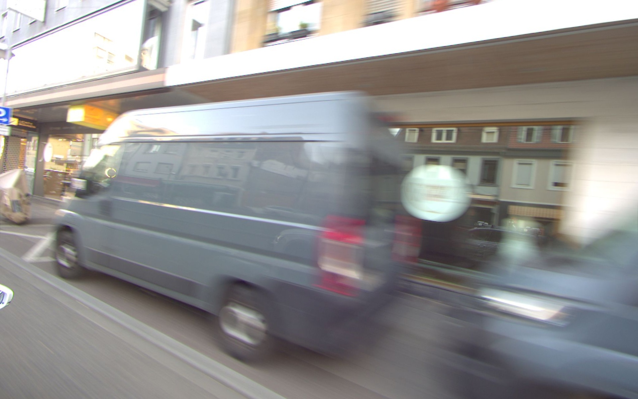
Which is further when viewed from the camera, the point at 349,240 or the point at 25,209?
the point at 25,209

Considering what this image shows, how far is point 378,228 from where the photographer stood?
323 centimetres

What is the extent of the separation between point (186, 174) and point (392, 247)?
2.32m

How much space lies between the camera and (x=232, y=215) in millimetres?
3053

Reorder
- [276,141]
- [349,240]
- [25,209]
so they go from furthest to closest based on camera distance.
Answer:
[25,209]
[276,141]
[349,240]

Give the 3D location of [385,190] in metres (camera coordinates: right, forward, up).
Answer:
(0.66, 3.29, 0.18)

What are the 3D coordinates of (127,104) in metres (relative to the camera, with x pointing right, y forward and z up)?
(-5.54, 9.39, 2.87)

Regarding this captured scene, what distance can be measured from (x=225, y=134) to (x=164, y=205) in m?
1.06

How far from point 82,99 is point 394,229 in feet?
33.3

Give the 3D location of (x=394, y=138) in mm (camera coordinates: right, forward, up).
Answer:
(829, 3643, 747)

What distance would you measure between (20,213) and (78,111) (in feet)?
11.7

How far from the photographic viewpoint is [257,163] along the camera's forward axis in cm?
298

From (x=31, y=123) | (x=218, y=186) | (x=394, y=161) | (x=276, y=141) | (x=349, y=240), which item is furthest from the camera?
(x=31, y=123)

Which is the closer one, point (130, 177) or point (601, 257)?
point (601, 257)

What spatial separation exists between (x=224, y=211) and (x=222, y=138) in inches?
27.8

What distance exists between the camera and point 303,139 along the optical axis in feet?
9.07

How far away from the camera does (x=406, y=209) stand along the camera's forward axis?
4088 mm

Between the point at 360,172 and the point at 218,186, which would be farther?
the point at 218,186

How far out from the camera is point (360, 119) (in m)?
2.75

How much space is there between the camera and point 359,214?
9.11 ft

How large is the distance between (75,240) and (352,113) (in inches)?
173

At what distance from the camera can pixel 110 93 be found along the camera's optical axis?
8562mm

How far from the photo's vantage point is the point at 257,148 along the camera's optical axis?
3.00 m
